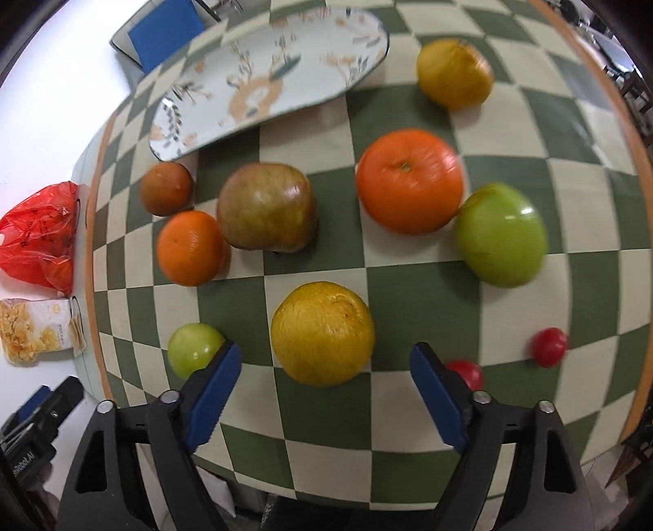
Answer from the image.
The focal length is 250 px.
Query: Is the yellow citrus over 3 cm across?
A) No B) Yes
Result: B) Yes
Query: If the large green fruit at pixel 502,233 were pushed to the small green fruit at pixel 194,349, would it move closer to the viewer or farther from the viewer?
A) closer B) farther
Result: B) farther
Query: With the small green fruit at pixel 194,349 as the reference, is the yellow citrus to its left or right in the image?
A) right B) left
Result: A) right
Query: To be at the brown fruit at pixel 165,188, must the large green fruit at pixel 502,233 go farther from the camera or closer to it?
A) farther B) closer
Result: A) farther
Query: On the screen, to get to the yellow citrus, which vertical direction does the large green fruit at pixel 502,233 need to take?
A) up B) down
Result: B) down
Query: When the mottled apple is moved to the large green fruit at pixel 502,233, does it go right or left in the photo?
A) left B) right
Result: B) right
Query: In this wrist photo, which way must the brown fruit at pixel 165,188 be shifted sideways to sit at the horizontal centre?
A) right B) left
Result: A) right
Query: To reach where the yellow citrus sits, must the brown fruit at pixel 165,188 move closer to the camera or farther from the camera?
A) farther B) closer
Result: B) closer
